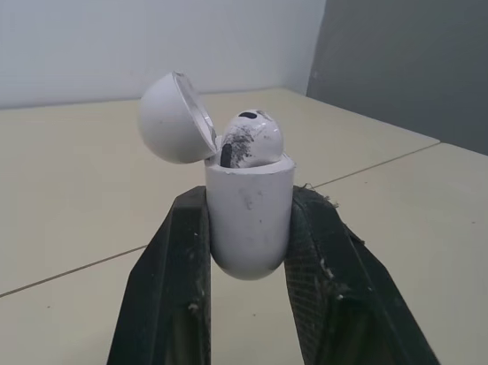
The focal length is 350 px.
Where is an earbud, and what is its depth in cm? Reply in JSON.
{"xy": [251, 143], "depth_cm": 7.6}
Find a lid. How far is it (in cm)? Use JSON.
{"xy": [174, 121], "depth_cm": 7.2}
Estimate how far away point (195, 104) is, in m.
0.076
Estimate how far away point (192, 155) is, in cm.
7.6
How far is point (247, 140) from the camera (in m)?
0.076
